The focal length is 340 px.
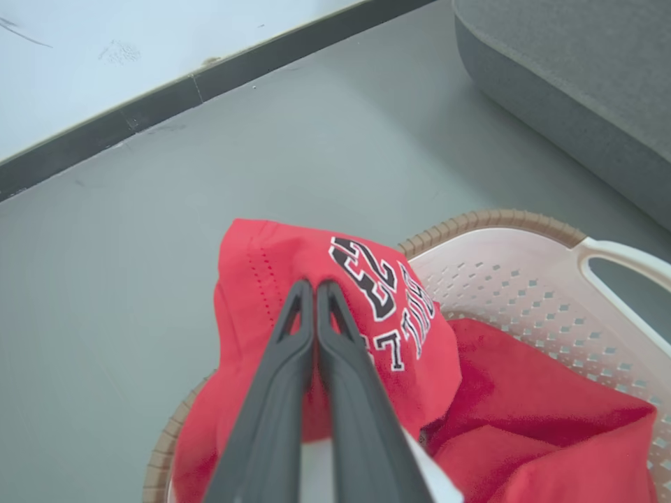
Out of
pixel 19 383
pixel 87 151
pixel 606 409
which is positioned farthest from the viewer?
pixel 87 151

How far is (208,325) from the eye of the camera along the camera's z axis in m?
0.36

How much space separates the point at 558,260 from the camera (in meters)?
0.23

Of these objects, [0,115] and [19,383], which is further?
[0,115]

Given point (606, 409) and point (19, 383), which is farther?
point (19, 383)

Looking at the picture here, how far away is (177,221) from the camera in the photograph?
0.43m

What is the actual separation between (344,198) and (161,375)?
0.29 m

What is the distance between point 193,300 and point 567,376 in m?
0.35

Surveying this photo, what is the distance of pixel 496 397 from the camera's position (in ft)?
0.79

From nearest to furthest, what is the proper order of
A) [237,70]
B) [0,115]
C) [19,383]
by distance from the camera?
1. [19,383]
2. [0,115]
3. [237,70]

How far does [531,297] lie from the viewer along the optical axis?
257 millimetres

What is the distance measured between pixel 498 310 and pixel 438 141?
28.5 centimetres

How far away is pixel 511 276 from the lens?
0.26 metres

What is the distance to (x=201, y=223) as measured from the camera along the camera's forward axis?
424 millimetres

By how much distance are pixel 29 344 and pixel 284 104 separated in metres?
0.46

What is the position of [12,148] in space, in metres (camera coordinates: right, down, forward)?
(-0.432, -0.140, 0.424)

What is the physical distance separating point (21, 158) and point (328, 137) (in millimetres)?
427

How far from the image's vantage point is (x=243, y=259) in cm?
11.7

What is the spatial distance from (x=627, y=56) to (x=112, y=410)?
57.0cm

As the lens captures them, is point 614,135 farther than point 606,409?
Yes

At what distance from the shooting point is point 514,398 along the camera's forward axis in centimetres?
23.4

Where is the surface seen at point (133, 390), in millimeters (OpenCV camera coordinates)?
(-207, 142, 326)

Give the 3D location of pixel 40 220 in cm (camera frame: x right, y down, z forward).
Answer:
(-40.2, -4.3, 43.3)
